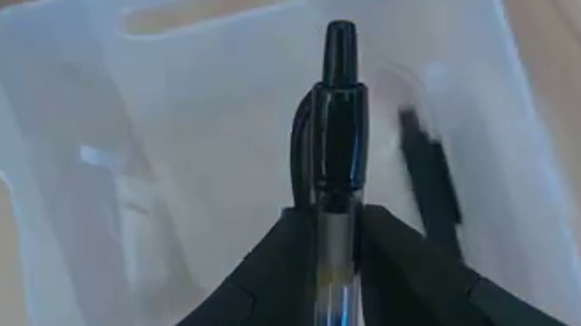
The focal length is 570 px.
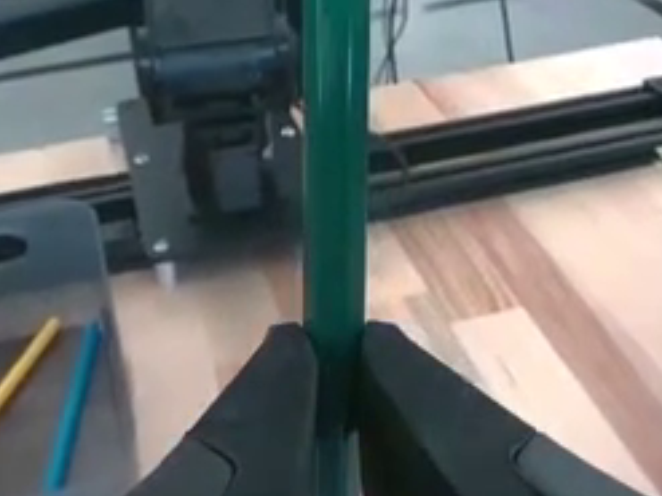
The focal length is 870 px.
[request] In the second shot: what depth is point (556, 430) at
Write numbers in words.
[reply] Forty-three centimetres
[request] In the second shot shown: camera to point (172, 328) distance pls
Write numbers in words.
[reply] Fifty centimetres
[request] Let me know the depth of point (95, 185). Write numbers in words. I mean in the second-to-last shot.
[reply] Twenty-two centimetres
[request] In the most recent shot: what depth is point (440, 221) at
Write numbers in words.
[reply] Fifty-seven centimetres
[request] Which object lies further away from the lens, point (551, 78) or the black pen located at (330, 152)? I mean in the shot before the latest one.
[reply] Point (551, 78)
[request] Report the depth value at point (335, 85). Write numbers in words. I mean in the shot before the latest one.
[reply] Ten centimetres
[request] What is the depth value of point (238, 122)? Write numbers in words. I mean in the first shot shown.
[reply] Twenty-two centimetres
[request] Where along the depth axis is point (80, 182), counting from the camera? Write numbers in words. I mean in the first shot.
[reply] Twenty-two centimetres
